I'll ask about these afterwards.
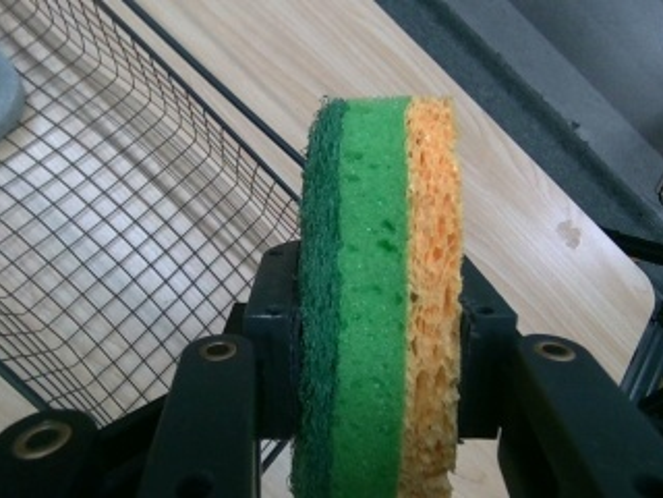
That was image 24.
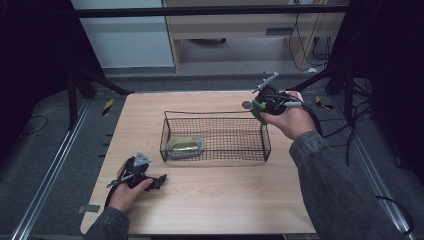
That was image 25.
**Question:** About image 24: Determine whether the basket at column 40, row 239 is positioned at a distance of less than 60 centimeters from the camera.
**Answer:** yes

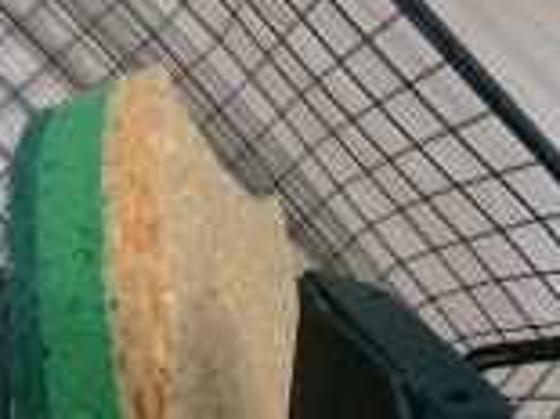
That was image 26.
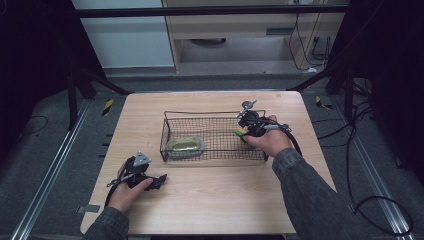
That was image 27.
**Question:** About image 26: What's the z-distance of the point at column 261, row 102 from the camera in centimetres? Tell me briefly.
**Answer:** Depth: 22.4 centimeters.

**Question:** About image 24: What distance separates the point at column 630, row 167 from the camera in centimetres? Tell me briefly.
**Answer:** 135.5 centimeters.

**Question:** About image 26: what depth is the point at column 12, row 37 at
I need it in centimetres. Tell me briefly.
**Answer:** Close to 20.0 centimeters.

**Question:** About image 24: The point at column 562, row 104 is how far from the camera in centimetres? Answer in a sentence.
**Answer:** I'd estimate 133.4 centimeters.

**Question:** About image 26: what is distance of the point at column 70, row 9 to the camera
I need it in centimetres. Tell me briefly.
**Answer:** Around 20.9 centimeters.

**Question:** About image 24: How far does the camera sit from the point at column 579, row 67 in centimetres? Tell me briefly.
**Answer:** Depth: 140.1 centimeters.

